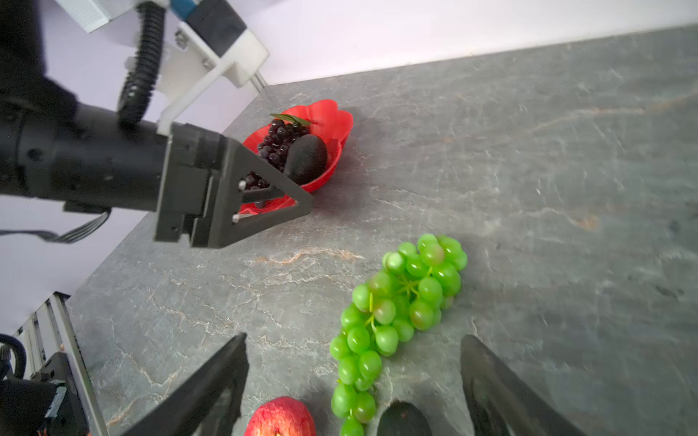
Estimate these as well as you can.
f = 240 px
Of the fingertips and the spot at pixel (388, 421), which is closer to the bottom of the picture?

The spot at pixel (388, 421) is closer to the bottom edge than the fingertips.

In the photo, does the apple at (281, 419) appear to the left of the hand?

Yes.

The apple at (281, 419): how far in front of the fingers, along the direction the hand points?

38 mm ahead.

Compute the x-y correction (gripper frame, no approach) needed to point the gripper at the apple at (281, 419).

Shift 53 mm left and 131 mm down.

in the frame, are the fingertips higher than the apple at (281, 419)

Yes.

